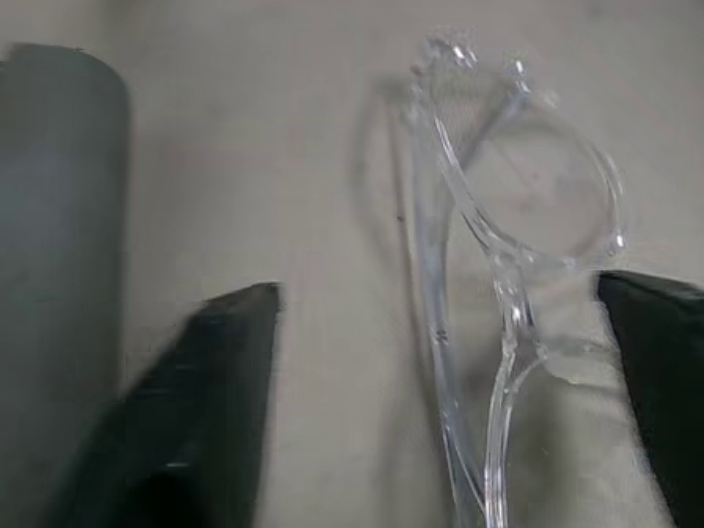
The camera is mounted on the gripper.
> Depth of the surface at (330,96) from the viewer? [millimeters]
about 140 mm
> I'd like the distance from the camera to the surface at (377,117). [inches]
about 5.4 in
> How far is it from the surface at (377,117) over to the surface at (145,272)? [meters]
about 0.060 m
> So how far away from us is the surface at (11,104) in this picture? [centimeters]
about 11.8 cm
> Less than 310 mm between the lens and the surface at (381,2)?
yes
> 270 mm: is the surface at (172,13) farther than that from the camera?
no
